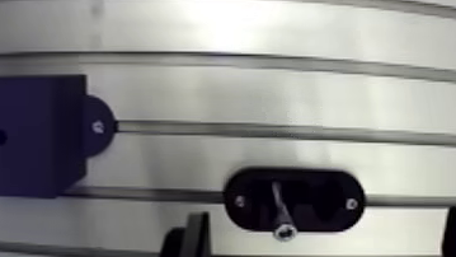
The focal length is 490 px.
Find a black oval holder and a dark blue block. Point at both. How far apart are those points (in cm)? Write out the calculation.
Black oval holder: pixel (327, 201), depth ~ 33.2 cm
Dark blue block: pixel (13, 135), depth ~ 27.4 cm
Offset across the image ~ 20.3 cm
Depth offset = 33.2 - 27.4 = 5.8 cm
Straight-line distance = sqrt(offset across the image**2 + depth offset**2) = sqrt(20.3**2 + 5.8**2) = 21.1 cm
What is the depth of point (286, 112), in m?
0.348
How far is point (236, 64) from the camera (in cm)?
34.7
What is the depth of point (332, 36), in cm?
33.9
